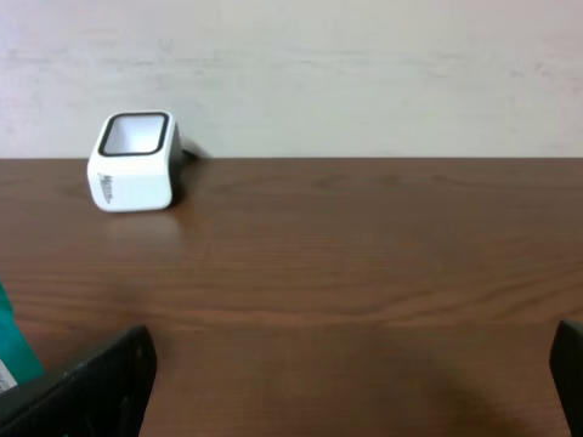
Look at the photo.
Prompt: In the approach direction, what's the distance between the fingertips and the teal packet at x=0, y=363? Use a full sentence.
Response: The remaining forward travel before the fingers are even with the teal packet at x=0, y=363 is 0.066 m.

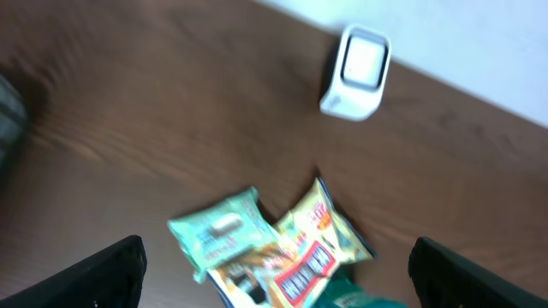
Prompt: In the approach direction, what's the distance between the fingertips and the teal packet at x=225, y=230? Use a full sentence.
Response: The remaining forward travel before the fingers are even with the teal packet at x=225, y=230 is 0.209 m.

